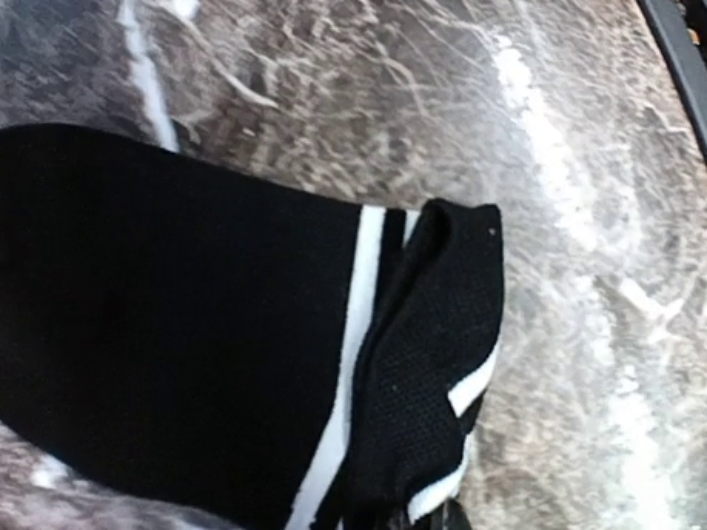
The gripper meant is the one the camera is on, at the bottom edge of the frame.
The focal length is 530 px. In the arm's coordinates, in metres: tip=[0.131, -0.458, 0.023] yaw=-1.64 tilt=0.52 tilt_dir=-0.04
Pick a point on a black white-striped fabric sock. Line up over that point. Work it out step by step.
Black white-striped fabric sock: at (264, 355)
Where the gripper would land: (422, 497)
Offset right in the image ≈ -0.031 m
Offset up in the image ≈ 0.031 m
Image right, in the arm's axes = (cos(yaw), sin(yaw)) = (cos(-1.64), sin(-1.64)) = (-0.069, -0.998)
Image up, in the arm's axes = (-sin(yaw), cos(yaw)) = (0.998, -0.069)
Move = offset right × image right + offset up × image up = -0.031 × (-0.069, -0.998) + 0.031 × (0.998, -0.069) = (0.033, 0.029) m
New position = tip + move = (0.131, -0.458) + (0.033, 0.029) = (0.164, -0.429) m
Length of the move = √(0.033² + 0.029²) = 0.044 m
Already lined up (within 0.02 m)? 0.044 ≥ 0.02, so no
